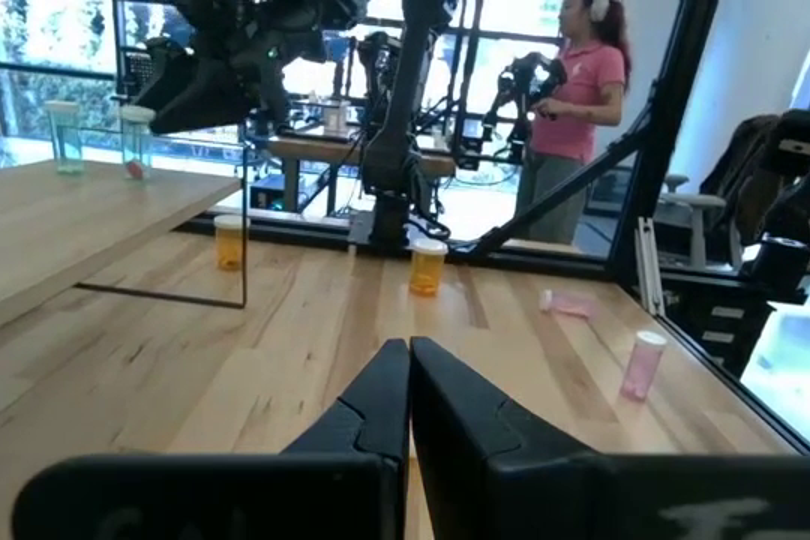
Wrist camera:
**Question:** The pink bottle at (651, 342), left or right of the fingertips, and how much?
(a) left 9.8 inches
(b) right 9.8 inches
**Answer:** b

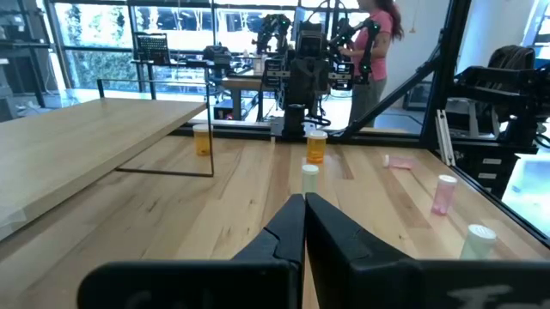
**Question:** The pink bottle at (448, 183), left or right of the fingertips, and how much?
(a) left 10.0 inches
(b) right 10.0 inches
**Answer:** b

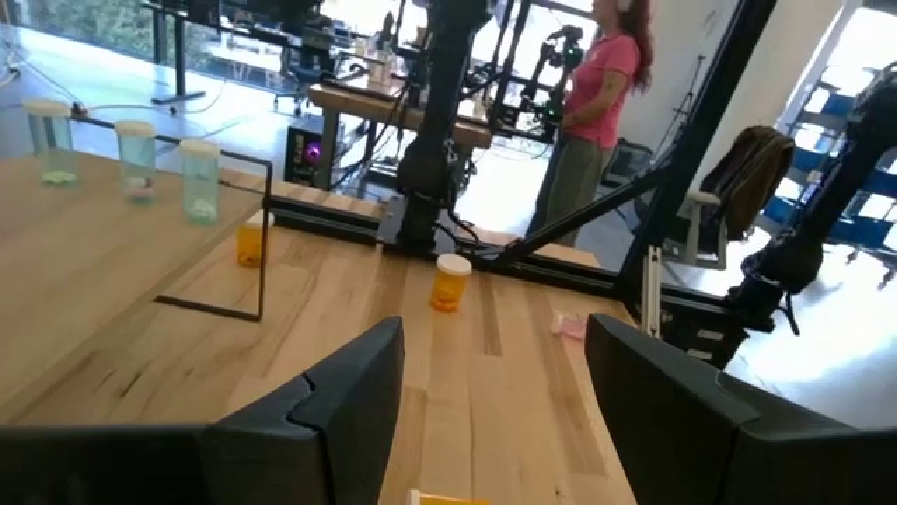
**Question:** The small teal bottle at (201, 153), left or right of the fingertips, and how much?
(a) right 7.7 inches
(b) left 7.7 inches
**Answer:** b

